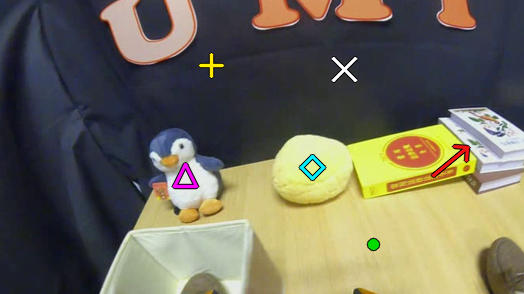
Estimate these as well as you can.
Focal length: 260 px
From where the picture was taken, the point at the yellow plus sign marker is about 68.0 centimetres away.
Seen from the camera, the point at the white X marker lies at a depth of 63.7 centimetres.
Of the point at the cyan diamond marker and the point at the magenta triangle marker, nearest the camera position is the point at the cyan diamond marker.
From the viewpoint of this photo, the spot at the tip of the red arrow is 47.0 centimetres away.
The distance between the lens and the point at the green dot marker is 38.2 centimetres.
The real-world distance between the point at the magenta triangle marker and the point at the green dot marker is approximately 41.6 centimetres.
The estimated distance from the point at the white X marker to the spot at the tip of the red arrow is 38.9 centimetres.
